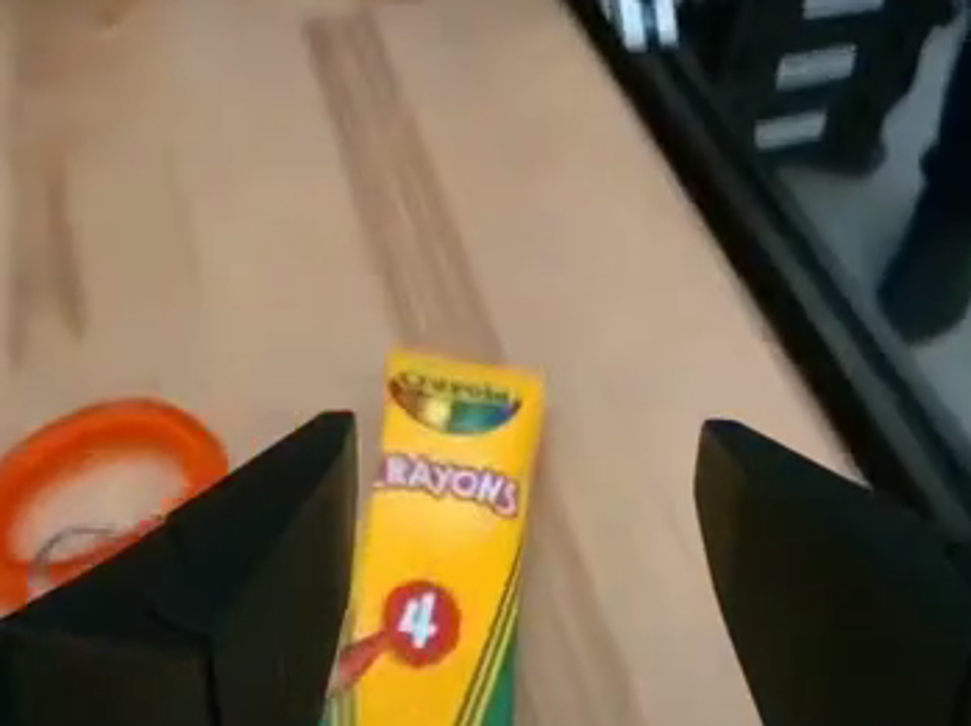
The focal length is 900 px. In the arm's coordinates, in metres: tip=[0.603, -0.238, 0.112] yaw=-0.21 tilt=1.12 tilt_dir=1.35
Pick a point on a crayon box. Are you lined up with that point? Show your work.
Crayon box: at (435, 579)
Spot straight below the gripper: (481, 681)
Offset right in the picture ≈ -0.009 m
Offset up in the picture ≈ 0.018 m
Picture right, in the arm's axes = (cos(yaw), sin(yaw)) = (cos(-0.21), sin(-0.21)) = (0.978, -0.208)
Picture up, in the arm's axes = (-sin(yaw), cos(yaw)) = (0.208, 0.978)
Move = offset right × picture right + offset up × picture up = -0.009 × (0.978, -0.208) + 0.018 × (0.208, 0.978) = (-0.005, 0.019) m
Target = tip + move = (0.603, -0.238) + (-0.005, 0.019) = (0.598, -0.219) m
Distance to move = √((-0.005)² + 0.019²) = 0.01965 m
Lined up (within 0.02 m)? 0.01965 < 0.02, so yes
